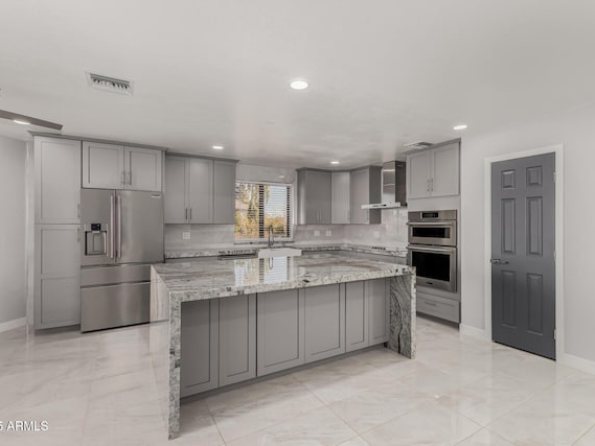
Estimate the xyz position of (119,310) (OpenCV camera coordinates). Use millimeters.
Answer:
(-2307, 1143, 4344)

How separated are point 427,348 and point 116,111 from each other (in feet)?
13.0

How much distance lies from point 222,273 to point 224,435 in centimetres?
115

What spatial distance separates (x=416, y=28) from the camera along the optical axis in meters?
1.77

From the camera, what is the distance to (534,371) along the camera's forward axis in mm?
2900

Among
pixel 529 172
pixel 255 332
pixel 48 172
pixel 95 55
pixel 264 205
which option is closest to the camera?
pixel 95 55

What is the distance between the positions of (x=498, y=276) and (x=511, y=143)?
1.46m

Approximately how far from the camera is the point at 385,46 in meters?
1.96

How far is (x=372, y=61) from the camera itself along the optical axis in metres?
2.14

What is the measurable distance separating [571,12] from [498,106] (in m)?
1.38

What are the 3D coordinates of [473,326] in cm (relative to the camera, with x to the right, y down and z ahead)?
(211, 124, 385)

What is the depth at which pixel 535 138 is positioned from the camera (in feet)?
10.7

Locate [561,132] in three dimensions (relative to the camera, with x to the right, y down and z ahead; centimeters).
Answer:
(253, -87, 306)

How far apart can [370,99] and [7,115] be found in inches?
99.3

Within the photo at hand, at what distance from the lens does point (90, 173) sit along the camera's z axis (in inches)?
167

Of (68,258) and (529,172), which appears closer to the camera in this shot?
(529,172)

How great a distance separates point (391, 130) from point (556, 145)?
1.59 meters

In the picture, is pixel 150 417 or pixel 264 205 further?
pixel 264 205

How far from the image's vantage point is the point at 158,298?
2.71m

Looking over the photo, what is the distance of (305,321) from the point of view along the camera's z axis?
2892 millimetres

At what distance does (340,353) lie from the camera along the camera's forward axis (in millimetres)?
3089

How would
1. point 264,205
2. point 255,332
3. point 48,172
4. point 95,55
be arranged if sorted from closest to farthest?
1. point 95,55
2. point 255,332
3. point 48,172
4. point 264,205

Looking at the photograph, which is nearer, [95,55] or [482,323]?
[95,55]
